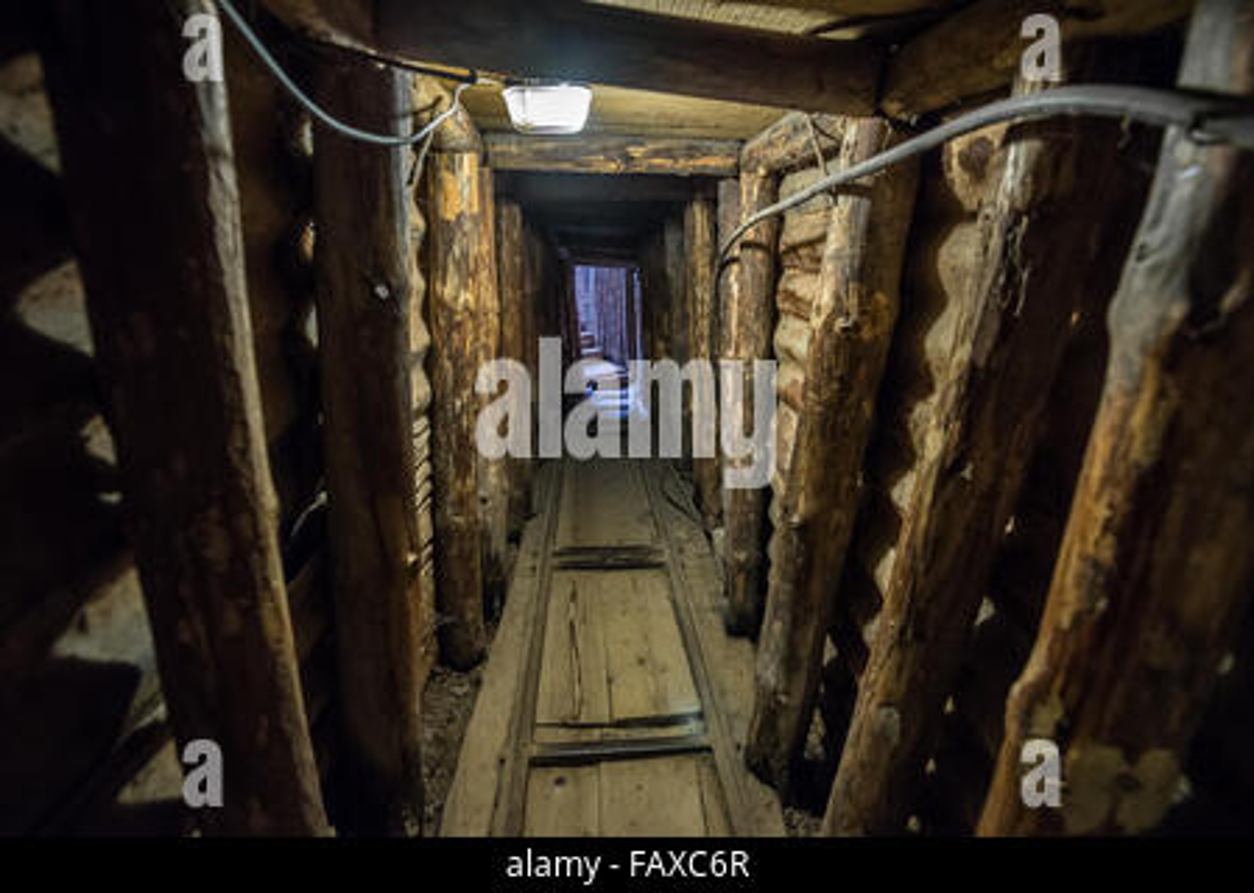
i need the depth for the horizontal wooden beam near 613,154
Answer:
Depth: 2.59 m.
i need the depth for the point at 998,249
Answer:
Depth: 1.18 m.
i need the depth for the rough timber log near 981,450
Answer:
Depth: 1.23 m.
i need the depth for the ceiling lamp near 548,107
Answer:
Depth: 1.79 m.
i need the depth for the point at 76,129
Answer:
Depth: 0.90 m.
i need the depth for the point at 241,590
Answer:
Depth: 1.03 m.
